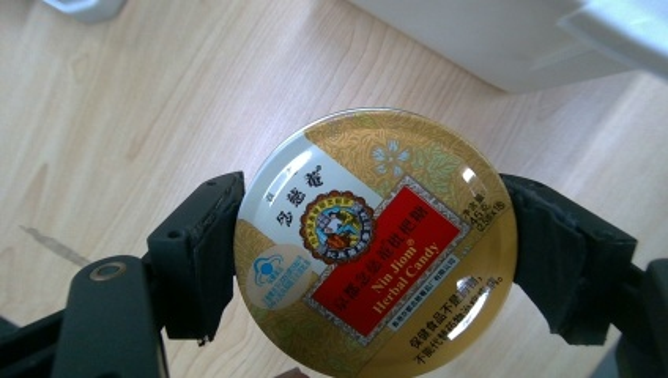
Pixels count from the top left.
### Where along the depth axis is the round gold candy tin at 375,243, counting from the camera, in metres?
0.082 metres

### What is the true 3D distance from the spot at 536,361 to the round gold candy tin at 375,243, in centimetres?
22.2 centimetres

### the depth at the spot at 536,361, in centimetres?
23.0 centimetres

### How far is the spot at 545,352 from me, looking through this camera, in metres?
0.229 metres

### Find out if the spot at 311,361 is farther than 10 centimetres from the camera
no

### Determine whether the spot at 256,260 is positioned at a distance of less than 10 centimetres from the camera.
yes

